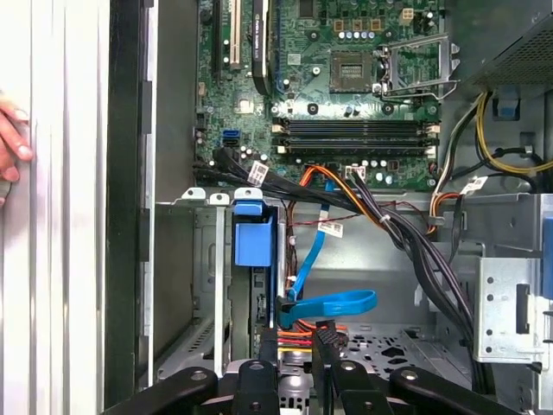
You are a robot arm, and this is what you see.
Question: Camera distance of the surface at (246,386)?
1. 101 millimetres
2. 145 millimetres
3. 208 millimetres
4. 71 millimetres
Answer: 1.

Question: Camera distance of the surface at (423,189)?
1. 109 millimetres
2. 237 millimetres
3. 161 millimetres
4. 350 millimetres
Answer: 4.

Question: Camera distance of the disk at pixel (252,243)?
1. 212 millimetres
2. 98 millimetres
Answer: 1.

Question: Camera distance of the surface at (472,58)?
1. 147 millimetres
2. 583 millimetres
3. 73 millimetres
4. 292 millimetres
Answer: 4.

Question: Camera distance of the motherboard at pixel (346,78)?
1. 348 millimetres
2. 689 millimetres
3. 1366 millimetres
Answer: 1.

Question: Camera distance of the surface at (251,249)?
1. 98 millimetres
2. 67 millimetres
3. 212 millimetres
4. 144 millimetres
Answer: 3.

Question: From where the camera stands, is the surface at (329,284) or the surface at (245,268) closer?
1. the surface at (245,268)
2. the surface at (329,284)
Answer: 1.

Question: The surface at (195,110) is how far from the camera?
1. 116 millimetres
2. 202 millimetres
3. 352 millimetres
4. 614 millimetres
Answer: 3.

